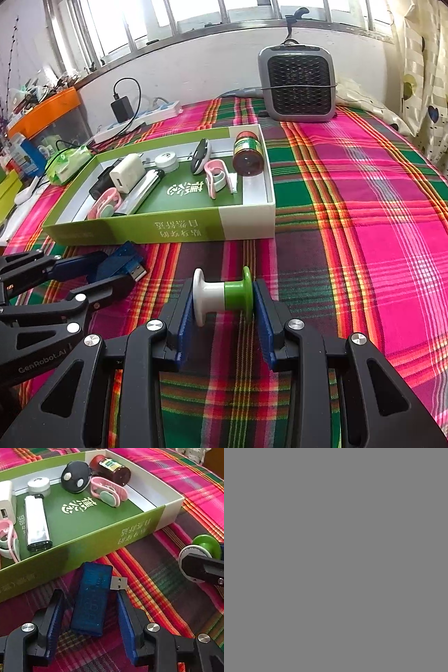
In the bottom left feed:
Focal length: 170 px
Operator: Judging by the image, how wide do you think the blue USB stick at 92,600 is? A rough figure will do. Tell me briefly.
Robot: In reality, the blue USB stick at 92,600 is 0.02m wide.
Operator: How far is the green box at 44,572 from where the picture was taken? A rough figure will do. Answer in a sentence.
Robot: From the lens, the green box at 44,572 is about 0.12m away.
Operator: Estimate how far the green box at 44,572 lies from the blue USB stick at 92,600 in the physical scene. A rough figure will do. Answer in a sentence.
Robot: The straight-line distance between the blue USB stick at 92,600 and the green box at 44,572 is 0.04m.
